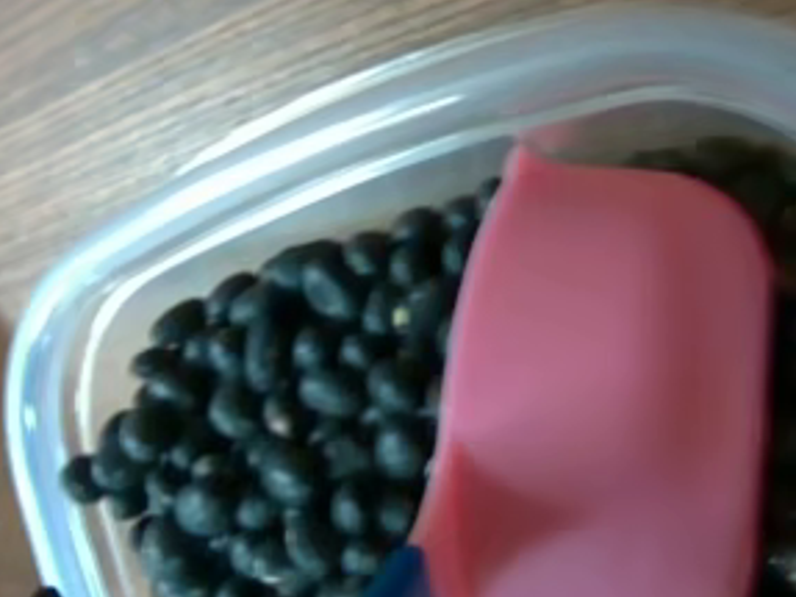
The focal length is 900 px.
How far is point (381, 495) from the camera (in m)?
0.14
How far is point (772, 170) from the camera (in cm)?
12.7
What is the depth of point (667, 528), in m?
0.11
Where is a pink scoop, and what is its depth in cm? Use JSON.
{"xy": [589, 512], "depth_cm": 11.0}
